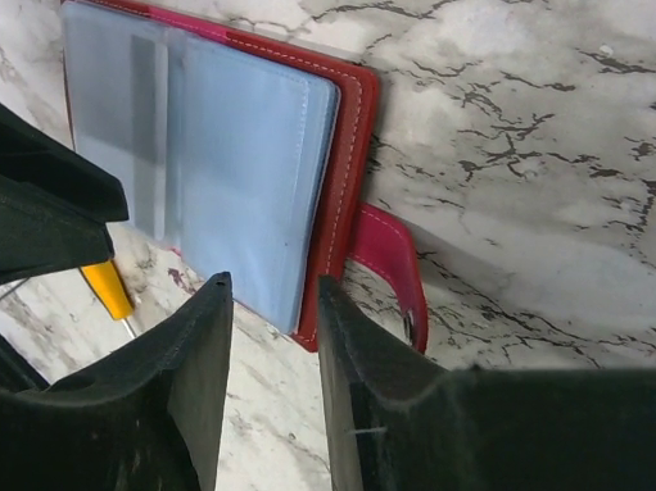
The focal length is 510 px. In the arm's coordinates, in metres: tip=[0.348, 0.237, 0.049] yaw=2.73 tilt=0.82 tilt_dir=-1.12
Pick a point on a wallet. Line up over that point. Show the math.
Wallet: pixel (233, 132)
Where the gripper would land: (318, 258)
Gap right in the image ≈ -0.034 m
Gap up in the image ≈ 0.039 m
Image right, in the arm's axes = (cos(yaw), sin(yaw)) = (cos(2.73), sin(2.73)) = (-0.916, 0.400)
Image up, in the arm's axes = (-sin(yaw), cos(yaw)) = (-0.400, -0.916)
Move = gap right × image right + gap up × image up = -0.034 × (-0.916, 0.400) + 0.039 × (-0.400, -0.916) = (0.016, -0.049) m
Target = tip + move = (0.348, 0.237) + (0.016, -0.049) = (0.364, 0.188) m
Length of the move = √(0.016² + (-0.049)²) = 0.052 m
Lined up to begin with (within 0.02 m)? 0.052 ≥ 0.02, so no
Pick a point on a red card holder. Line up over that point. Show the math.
Red card holder: pixel (363, 233)
Where the gripper would land: (318, 258)
Gap right in the image ≈ 0.012 m
Gap up in the image ≈ 0.010 m
Image right, in the arm's axes = (cos(yaw), sin(yaw)) = (cos(2.73), sin(2.73)) = (-0.916, 0.400)
Image up, in the arm's axes = (-sin(yaw), cos(yaw)) = (-0.400, -0.916)
Move = gap right × image right + gap up × image up = 0.012 × (-0.916, 0.400) + 0.010 × (-0.400, -0.916) = (-0.015, -0.004) m
Target = tip + move = (0.348, 0.237) + (-0.015, -0.004) = (0.333, 0.233) m
Length of the move = √((-0.015)² + (-0.004)²) = 0.016 m
Lined up to begin with (within 0.02 m)? 0.016 < 0.02, so yes
